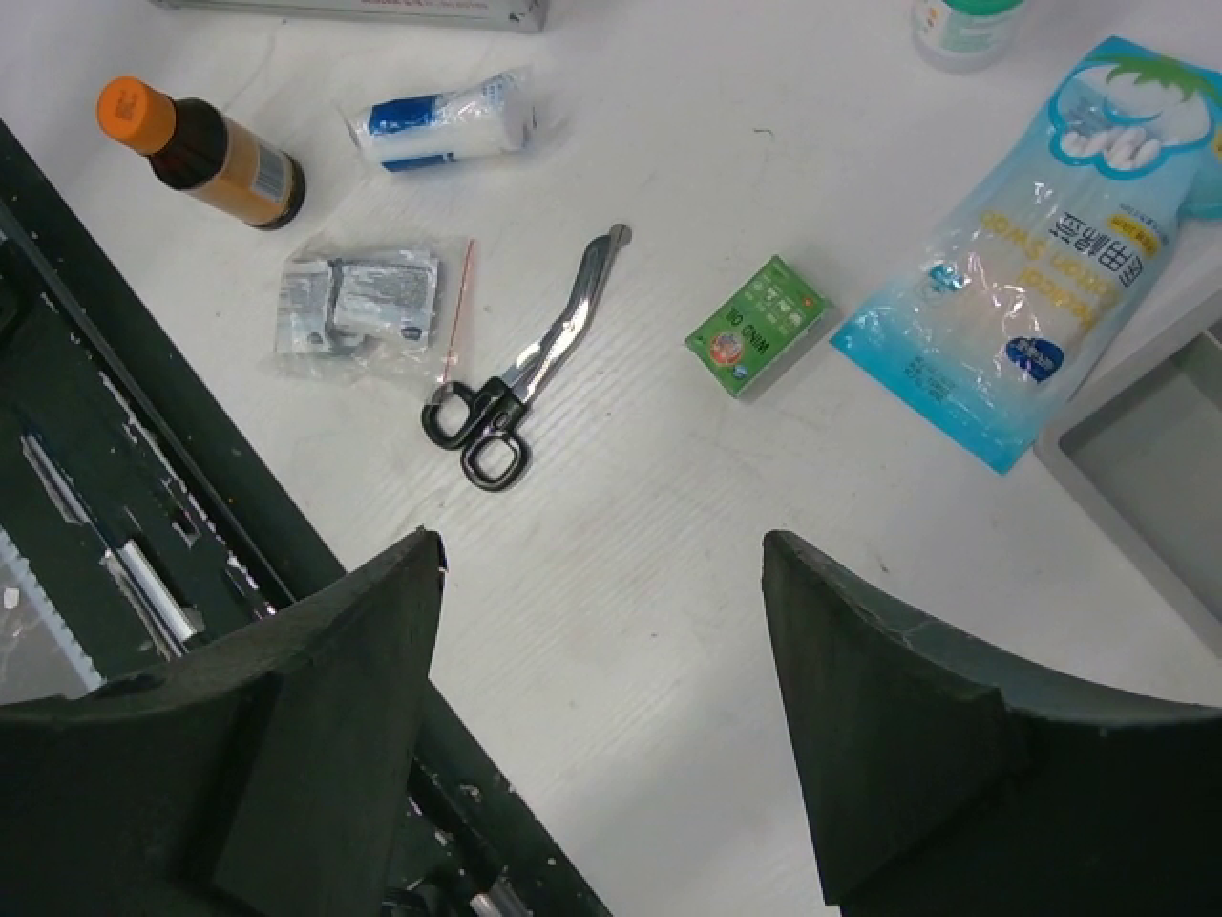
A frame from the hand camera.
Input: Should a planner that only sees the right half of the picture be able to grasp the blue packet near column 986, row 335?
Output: yes
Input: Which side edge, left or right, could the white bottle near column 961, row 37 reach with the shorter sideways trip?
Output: right
